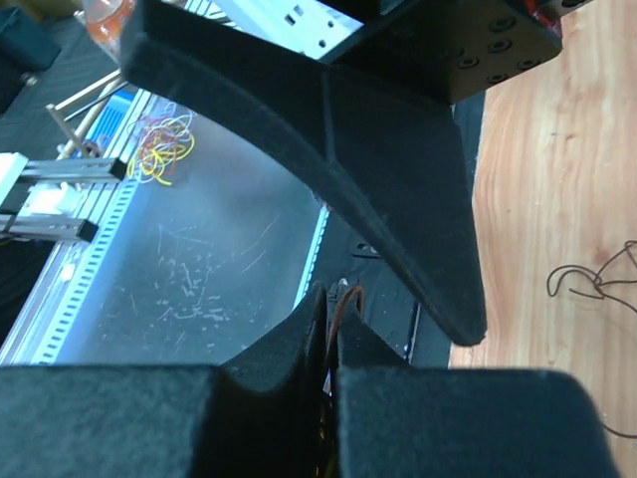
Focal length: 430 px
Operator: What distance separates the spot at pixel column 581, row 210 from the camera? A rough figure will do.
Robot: roughly 0.37m
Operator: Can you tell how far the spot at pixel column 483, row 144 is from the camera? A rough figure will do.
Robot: roughly 0.44m
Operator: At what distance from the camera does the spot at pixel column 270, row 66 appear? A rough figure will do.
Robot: roughly 0.10m
